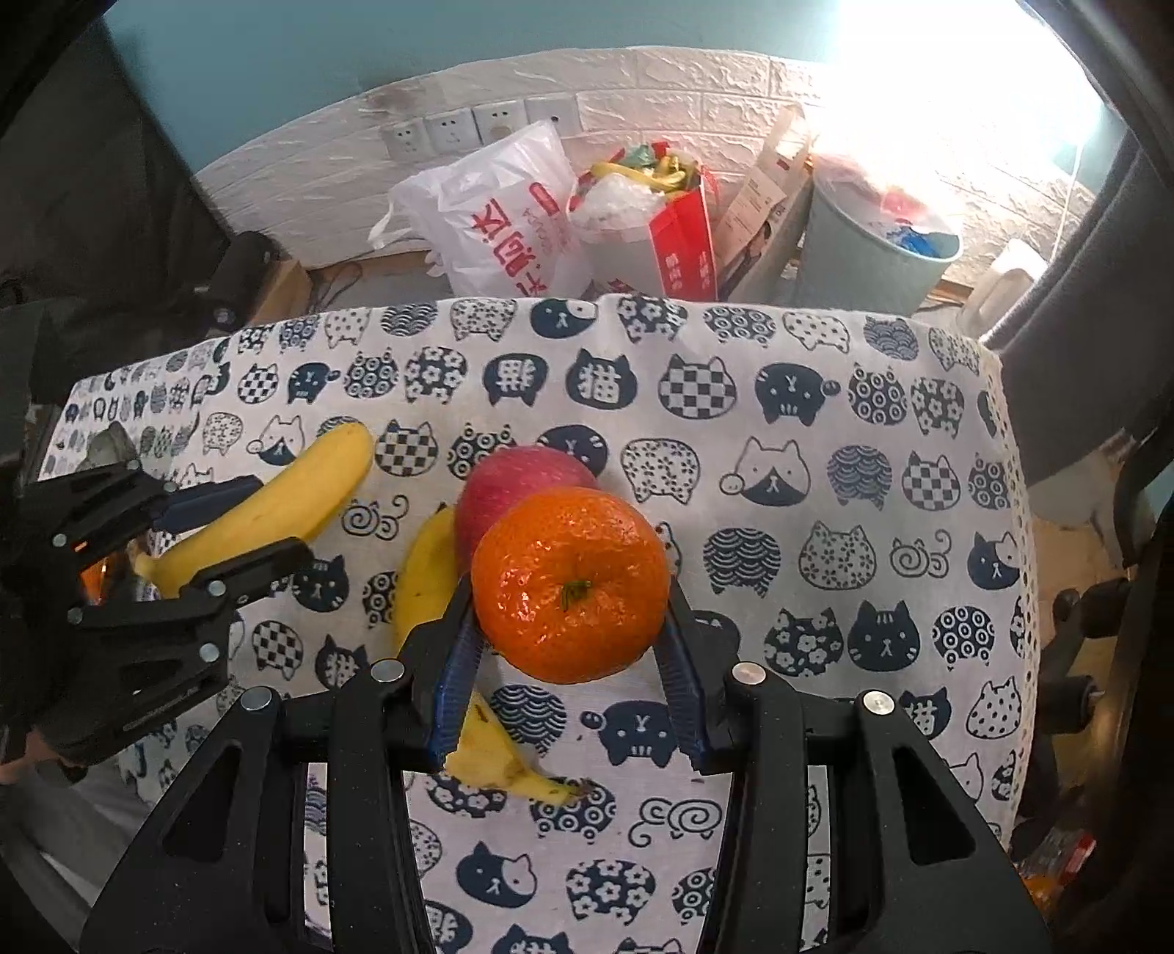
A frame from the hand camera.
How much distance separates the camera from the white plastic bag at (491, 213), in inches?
I'd estimate 22.5 in.
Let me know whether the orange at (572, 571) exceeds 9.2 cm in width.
No
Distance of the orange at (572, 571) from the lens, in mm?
88 mm.
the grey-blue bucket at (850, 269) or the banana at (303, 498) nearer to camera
Should be the banana.
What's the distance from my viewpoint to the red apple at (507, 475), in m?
That's 0.178 m.
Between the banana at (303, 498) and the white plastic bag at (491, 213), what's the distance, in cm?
They're about 55.8 cm apart.
